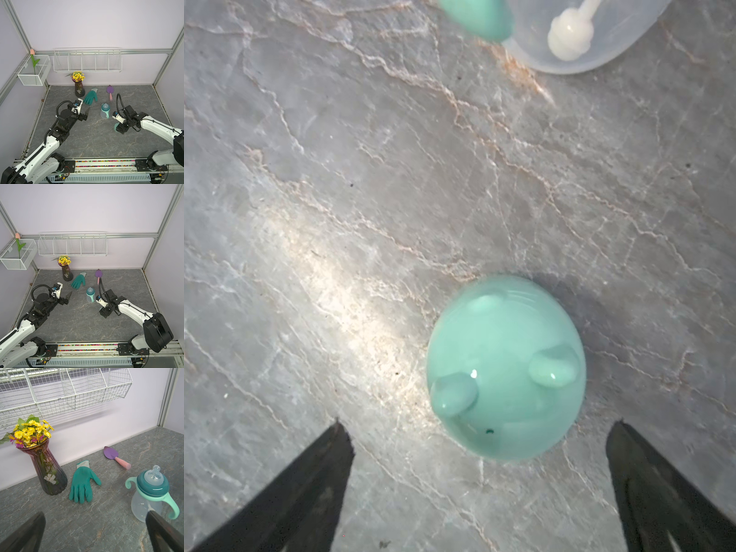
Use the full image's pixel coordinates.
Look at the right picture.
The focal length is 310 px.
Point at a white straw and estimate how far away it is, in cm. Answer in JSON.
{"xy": [569, 30], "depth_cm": 13.1}
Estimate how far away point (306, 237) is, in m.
0.152
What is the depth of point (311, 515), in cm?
8.0
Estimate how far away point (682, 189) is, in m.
0.144
